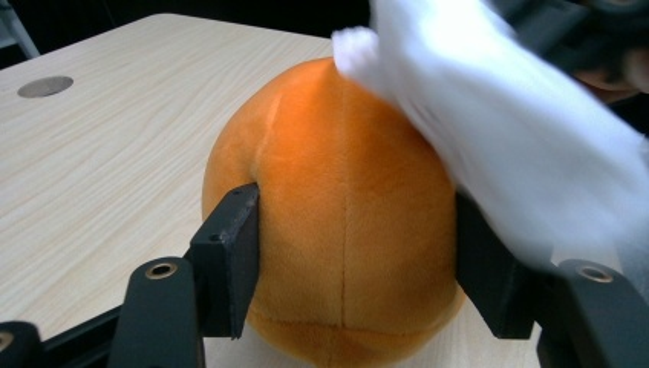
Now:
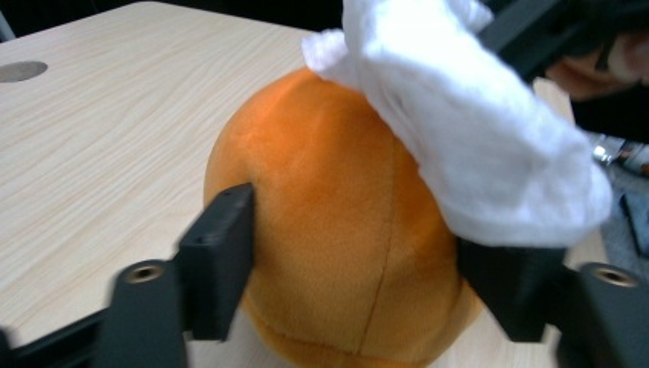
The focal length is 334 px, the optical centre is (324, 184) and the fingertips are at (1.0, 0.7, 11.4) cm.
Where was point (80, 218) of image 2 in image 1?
[110, 224]
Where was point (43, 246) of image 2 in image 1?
[78, 250]
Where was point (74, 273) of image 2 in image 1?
[107, 276]
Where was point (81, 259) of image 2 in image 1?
[113, 263]
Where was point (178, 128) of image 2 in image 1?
[196, 136]
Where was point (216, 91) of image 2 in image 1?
[232, 99]
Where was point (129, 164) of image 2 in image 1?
[152, 173]
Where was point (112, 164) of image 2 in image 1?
[137, 173]
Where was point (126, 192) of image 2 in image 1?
[151, 199]
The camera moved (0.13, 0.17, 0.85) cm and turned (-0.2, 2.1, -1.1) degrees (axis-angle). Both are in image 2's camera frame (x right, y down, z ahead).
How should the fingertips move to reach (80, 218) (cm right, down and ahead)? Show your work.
Match in image 1: (110, 224)
Lens distortion: small
Corrected for the turn = (110, 224) rotated by (0.2, -2.1, 1.1) degrees = (92, 219)
Disparity in x = 92 - 80 = 12 px
Pixels from centre = 92 - 324 = -232 px
Depth = (focal length * move right - pixels from centre * move ahead) / disparity = (334 * 0.13 - (-232) * 0.85) / 12 = (43.42 - (-197.2)) / 12 = 240.62 / 12 = 20.1 cm
Right of the camera ~ -14.9 cm
Down from the camera ~ 2.1 cm
Offset = (right, down, depth) - fingertips = (-14.9, 2.1, 20.1) - (1.0, 0.7, 11.4) = (-15.9, 1.4, 8.7) cm
Between the fingers? no
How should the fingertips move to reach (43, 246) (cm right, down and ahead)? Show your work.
Match in image 1: (78, 250)
Lens distortion: small
Corrected for the turn = (78, 250) rotated by (0.2, -2.1, 1.1) degrees = (57, 246)
Disparity in x = 57 - 43 = 14 px
Pixels from centre = 57 - 324 = -267 px
Depth = (focal length * move right - pixels from centre * move ahead) / disparity = (334 * 0.13 - (-267) * 0.85) / 14 = (43.42 - (-226.95)) / 14 = 270.37 / 14 = 19.3 cm
Right of the camera ~ -16.4 cm
Down from the camera ~ 3.6 cm
Offset = (right, down, depth) - fingertips = (-16.4, 3.6, 19.3) - (1.0, 0.7, 11.4) = (-17.4, 2.9, 7.9) cm
Between the fingers? no
